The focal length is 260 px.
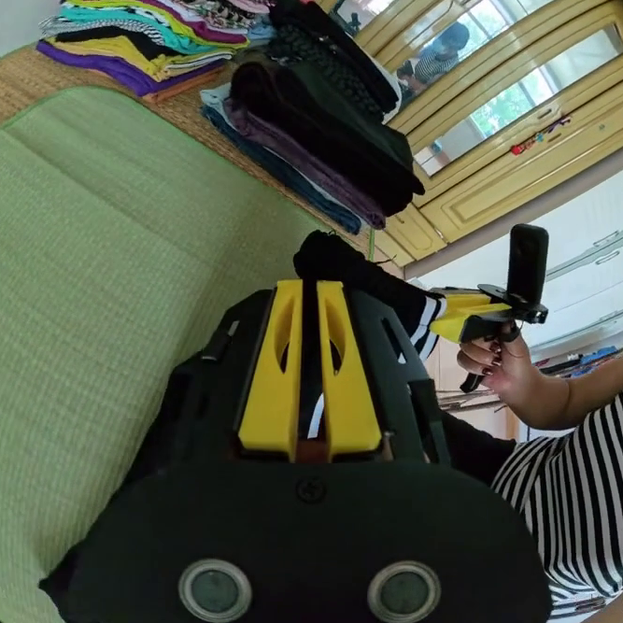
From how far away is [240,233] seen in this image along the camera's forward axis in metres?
0.36

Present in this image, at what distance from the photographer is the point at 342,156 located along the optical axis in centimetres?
39.1

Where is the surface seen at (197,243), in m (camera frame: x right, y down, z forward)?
(-0.147, -0.086, 0.312)

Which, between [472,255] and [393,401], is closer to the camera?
[393,401]

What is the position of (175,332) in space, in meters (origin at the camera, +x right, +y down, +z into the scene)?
(-0.148, 0.025, 0.264)

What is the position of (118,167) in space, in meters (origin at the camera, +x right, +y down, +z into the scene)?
(-0.260, -0.187, 0.259)

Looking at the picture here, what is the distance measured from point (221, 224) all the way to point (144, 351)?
201 mm

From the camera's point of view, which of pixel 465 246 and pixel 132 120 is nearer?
pixel 132 120

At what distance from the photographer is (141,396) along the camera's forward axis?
0.730 ft

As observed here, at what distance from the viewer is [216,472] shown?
5.1cm

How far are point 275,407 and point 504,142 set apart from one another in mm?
1448

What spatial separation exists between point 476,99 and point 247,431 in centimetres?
135.1

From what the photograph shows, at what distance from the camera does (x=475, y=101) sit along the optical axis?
0.75 meters

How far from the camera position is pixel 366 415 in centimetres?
7.0

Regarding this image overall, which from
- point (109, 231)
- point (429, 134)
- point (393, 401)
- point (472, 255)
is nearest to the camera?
point (393, 401)

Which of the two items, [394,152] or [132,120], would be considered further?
[394,152]

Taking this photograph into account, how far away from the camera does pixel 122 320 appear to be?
0.23m

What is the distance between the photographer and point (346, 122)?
34.7 centimetres

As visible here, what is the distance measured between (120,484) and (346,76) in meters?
0.85

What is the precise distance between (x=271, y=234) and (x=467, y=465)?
1.720ft

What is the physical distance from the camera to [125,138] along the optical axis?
0.27 metres

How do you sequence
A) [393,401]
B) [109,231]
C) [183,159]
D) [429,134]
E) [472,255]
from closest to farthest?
[393,401] < [109,231] < [183,159] < [429,134] < [472,255]

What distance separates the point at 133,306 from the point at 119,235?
0.289 feet
